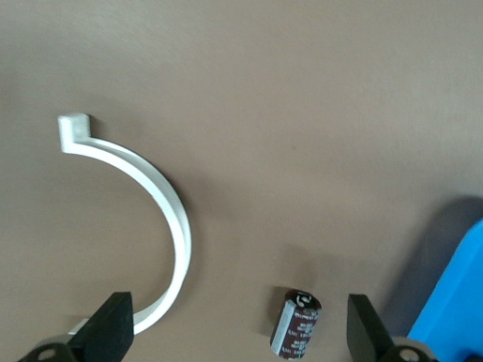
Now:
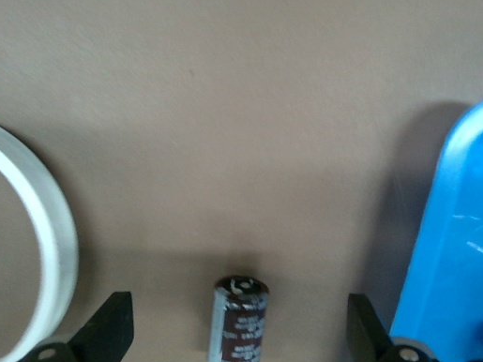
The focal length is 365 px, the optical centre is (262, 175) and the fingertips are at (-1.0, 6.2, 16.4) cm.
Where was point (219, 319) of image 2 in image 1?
[286, 321]
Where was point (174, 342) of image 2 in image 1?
[251, 329]
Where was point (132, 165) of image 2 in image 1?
[240, 209]
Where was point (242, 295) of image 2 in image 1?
[304, 309]
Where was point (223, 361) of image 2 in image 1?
[284, 348]
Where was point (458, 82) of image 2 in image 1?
out of view
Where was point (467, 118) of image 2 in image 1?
out of view
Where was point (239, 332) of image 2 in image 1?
[299, 332]
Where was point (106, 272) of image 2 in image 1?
[210, 275]
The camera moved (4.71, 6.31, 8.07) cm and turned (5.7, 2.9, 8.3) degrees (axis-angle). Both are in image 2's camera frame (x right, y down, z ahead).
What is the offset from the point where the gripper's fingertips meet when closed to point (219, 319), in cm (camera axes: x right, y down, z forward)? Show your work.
Match in image 1: (286, 321)
Lens distortion: small
Without the rotation = (286, 321) rotated by (-5.7, -2.9, -8.3) degrees = (293, 360)
Disparity in x = 293 − 219 = 74 px
Pixels from centre = 293 − 262 = 31 px
Depth = (focal length × move right − pixels from centre × move ahead) ÷ disparity = (365 × 4.71 − 31 × 8.07) ÷ 74 = (1719.15 − 250.17) ÷ 74 = 1468.98 ÷ 74 = 19.9 cm
Right of the camera = (x − centre x) × depth ÷ focal length = (219 − 262) × 19.9 ÷ 365 = -2.3 cm
Down from the camera = (y − centre y) × depth ÷ focal length = (319 − 175) × 19.9 ÷ 365 = 7.9 cm
Offset = (right, down, depth) − fingertips = (-2.3, 7.9, 19.9) − (-1.0, 6.2, 16.4) = (-1.3, 1.7, 3.5) cm
Between the fingers? no
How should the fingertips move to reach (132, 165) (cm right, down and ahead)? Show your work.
Match in image 1: (240, 209)
Lens distortion: small
Without the rotation = (240, 209) rotated by (-5.7, -2.9, -8.3) degrees = (229, 250)
Disparity in x = 229 − 132 = 97 px
Pixels from centre = 229 − 262 = -33 px
Depth = (focal length × move right − pixels from centre × move ahead) ÷ disparity = (365 × 4.71 − (-33) × 8.07) ÷ 97 = (1719.15 − (-266.31)) ÷ 97 = 1985.46 ÷ 97 = 20.5 cm
Right of the camera = (x − centre x) × depth ÷ focal length = (132 − 262) × 20.5 ÷ 365 = -7.3 cm
Down from the camera = (y − centre y) × depth ÷ focal length = (165 − 175) × 20.5 ÷ 365 = -0.6 cm
Offset = (right, down, depth) − fingertips = (-7.3, -0.6, 20.5) − (-1.0, 6.2, 16.4) = (-6.3, -6.8, 4.1) cm
Between the fingers? no
